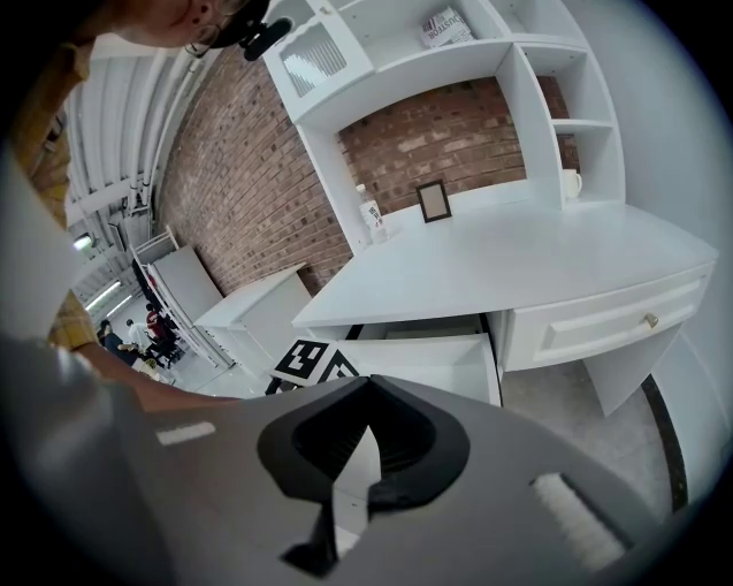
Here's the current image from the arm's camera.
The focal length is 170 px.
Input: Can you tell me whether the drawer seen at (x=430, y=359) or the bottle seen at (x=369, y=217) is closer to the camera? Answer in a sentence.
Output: In the depth comparison of the drawer seen at (x=430, y=359) and the bottle seen at (x=369, y=217), the closer one is the drawer.
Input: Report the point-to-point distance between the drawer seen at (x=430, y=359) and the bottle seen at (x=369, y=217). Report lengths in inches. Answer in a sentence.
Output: The distance separating the drawer seen at (x=430, y=359) and the bottle seen at (x=369, y=217) is roughly 19.4 inches.
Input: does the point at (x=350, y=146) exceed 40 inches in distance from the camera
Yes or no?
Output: No.
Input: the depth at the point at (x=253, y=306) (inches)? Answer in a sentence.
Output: The picture puts the point at (x=253, y=306) at a depth of 30.0 inches.
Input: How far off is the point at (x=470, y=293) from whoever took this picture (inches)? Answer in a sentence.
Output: The camera's distance to the point at (x=470, y=293) comes out to 8.8 inches.
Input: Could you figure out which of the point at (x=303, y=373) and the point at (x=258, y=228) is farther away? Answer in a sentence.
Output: Of the point at (x=303, y=373) and the point at (x=258, y=228), the one with the larger depth is the point at (x=258, y=228).
